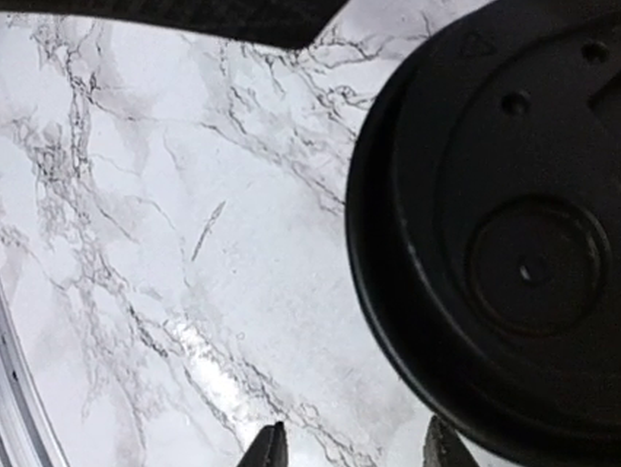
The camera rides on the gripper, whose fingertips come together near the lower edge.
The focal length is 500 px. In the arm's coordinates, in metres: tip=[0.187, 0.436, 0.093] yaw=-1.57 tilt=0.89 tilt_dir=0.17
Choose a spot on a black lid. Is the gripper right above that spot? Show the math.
Black lid: pixel (586, 213)
Spot straight below the gripper: (400, 427)
Gap right in the picture ≈ 0.040 m
Gap up in the picture ≈ 0.031 m
Picture right, in the arm's axes = (cos(yaw), sin(yaw)) = (cos(-1.57), sin(-1.57)) = (0.001, -1.000)
Picture up, in the arm's axes = (-sin(yaw), cos(yaw)) = (1.000, 0.001)
Move = gap right · picture right + gap up · picture up = 0.040 · (0.001, -1.000) + 0.031 · (1.000, 0.001) = (0.031, -0.040) m
Goal = tip + move = (0.187, 0.436) + (0.031, -0.040) = (0.218, 0.396) m
Length of the move = √(0.031² + (-0.040)²) = 0.051 m
Lined up (within 0.02 m)? 0.051 ≥ 0.02, so no
